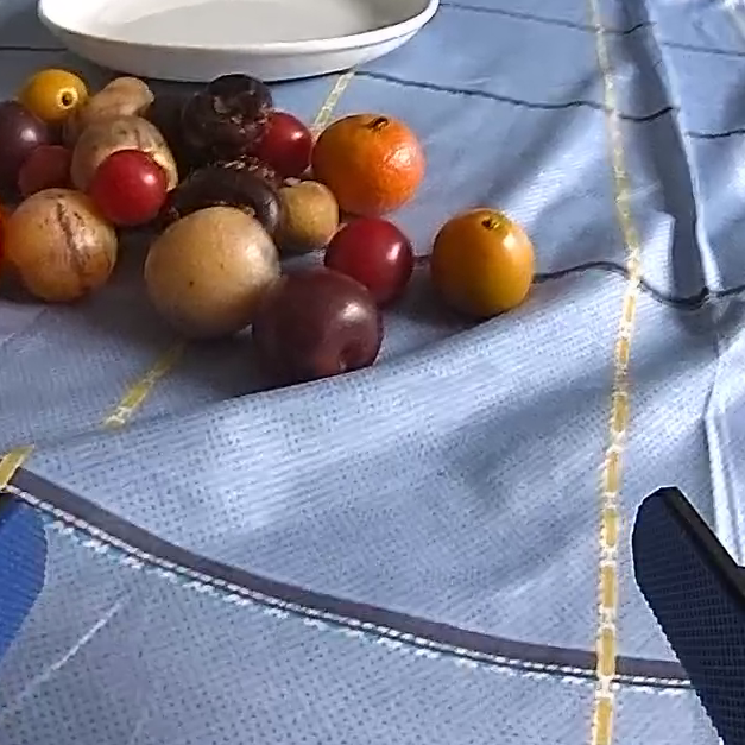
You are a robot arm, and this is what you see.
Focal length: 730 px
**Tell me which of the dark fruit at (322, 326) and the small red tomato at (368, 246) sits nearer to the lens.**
dark fruit

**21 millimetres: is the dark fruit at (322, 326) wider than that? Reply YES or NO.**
YES

